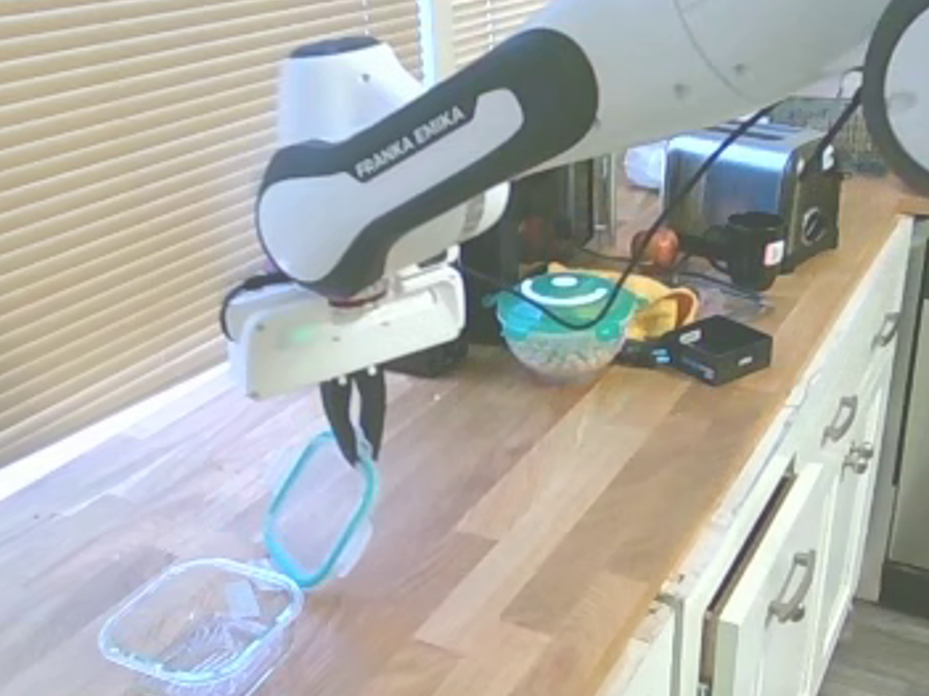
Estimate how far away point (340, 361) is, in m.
0.82
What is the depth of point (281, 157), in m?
0.63
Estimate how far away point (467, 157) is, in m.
0.55
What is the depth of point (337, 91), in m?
0.70
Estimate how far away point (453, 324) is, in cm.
87.4
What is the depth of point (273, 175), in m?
0.63
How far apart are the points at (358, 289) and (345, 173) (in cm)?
7.6
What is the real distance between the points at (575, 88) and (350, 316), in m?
0.35
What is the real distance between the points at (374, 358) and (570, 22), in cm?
38.8
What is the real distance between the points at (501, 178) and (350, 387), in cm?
34.5
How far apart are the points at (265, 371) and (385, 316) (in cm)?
10.7
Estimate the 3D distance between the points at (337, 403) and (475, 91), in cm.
37.8
